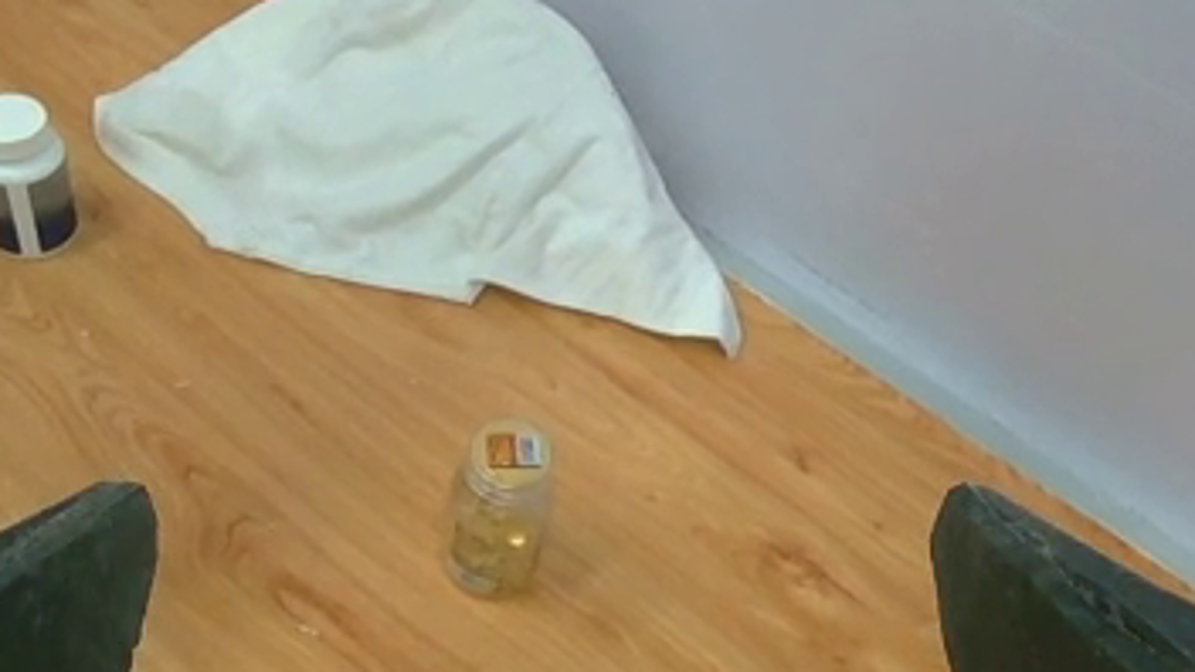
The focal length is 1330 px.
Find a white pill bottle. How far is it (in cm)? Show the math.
Location: (15, 151)
Edge pixels: (1, 97), (41, 255)
Apparent size = sqrt((41 - 1)^2 + (255 - 97)^2) = 163 px
Physical size: about 9.3 cm
Distance = focal length * physical size / apparent size = 1330 * 9.3 / 163 = 75.9 cm
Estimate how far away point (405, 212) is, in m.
0.793
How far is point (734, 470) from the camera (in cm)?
74.6
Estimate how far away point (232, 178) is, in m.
0.810
